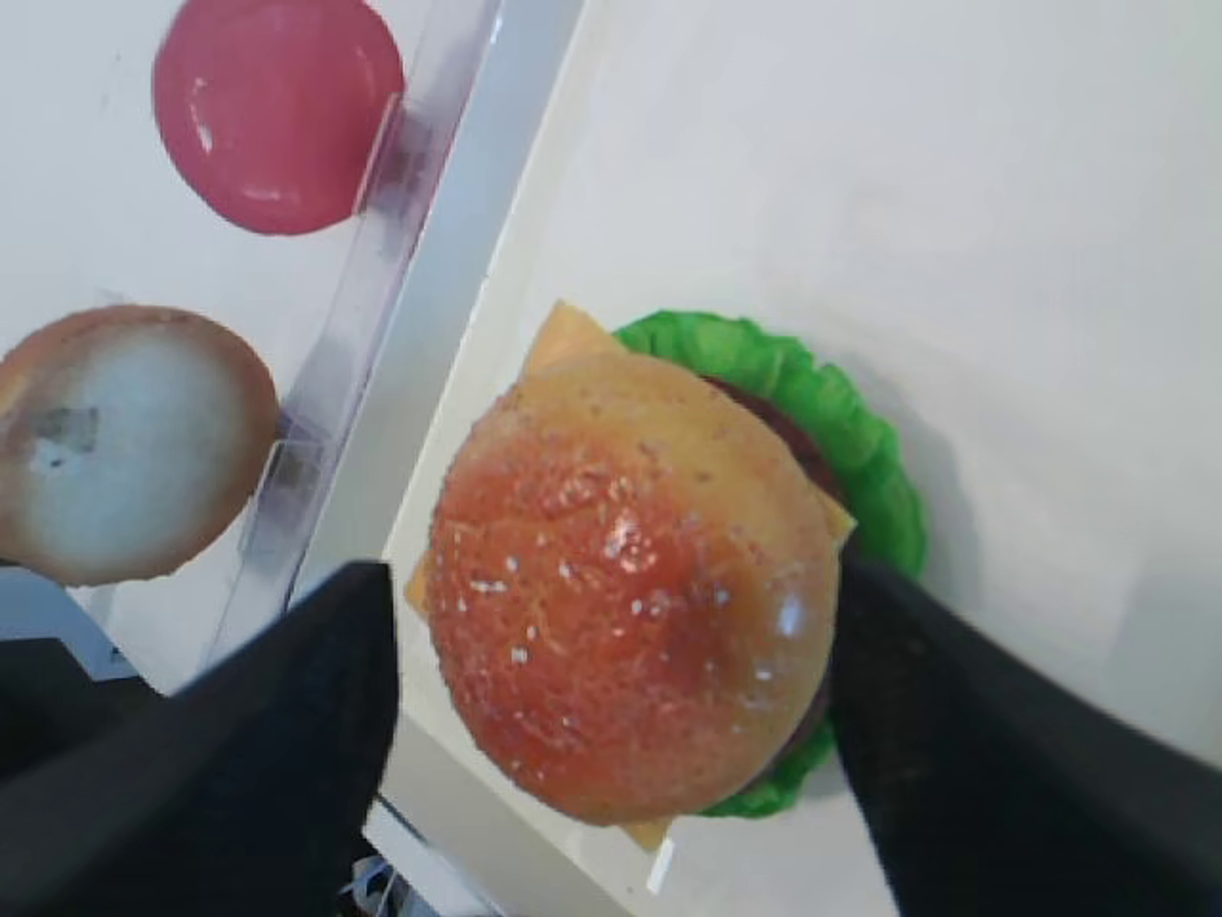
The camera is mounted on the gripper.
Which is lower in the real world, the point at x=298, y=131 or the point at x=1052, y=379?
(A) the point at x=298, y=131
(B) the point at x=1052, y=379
(B)
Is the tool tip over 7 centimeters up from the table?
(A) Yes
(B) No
(A)
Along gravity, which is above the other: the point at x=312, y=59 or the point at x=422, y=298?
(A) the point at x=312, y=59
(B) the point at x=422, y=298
(A)
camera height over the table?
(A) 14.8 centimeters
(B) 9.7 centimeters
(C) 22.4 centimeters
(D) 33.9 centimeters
(C)
